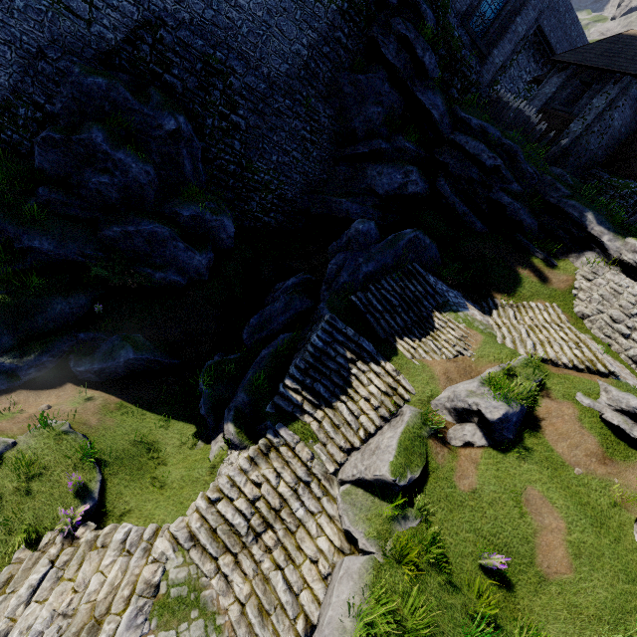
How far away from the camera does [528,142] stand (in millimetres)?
17281

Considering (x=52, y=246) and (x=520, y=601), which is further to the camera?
(x=52, y=246)

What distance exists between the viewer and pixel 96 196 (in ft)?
41.4

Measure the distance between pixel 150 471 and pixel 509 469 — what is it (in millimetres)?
10499

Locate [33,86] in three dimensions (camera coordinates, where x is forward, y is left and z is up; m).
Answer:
(12.66, 11.33, 9.24)

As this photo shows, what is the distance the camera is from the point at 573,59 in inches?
807

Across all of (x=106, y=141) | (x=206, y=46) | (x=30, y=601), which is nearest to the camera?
(x=30, y=601)

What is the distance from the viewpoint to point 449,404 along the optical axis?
32.9 ft

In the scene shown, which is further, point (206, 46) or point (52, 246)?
point (206, 46)

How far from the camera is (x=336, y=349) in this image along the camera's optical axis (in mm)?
11039

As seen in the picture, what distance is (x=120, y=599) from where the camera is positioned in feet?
21.0

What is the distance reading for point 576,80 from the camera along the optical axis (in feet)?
66.9

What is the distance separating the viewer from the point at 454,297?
1445cm

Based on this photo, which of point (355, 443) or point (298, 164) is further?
point (298, 164)

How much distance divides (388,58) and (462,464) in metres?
17.2

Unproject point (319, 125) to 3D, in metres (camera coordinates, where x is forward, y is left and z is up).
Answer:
(16.59, -0.08, 10.03)

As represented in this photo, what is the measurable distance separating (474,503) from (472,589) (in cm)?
185

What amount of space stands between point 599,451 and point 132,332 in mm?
16926

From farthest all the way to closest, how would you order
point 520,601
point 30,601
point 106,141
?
point 106,141 → point 520,601 → point 30,601

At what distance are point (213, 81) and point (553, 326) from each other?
18586mm

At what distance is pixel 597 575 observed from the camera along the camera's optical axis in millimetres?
7332

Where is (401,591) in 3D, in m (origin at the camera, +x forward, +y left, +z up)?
(6.58, -1.72, -5.65)

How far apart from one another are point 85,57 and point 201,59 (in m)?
4.44
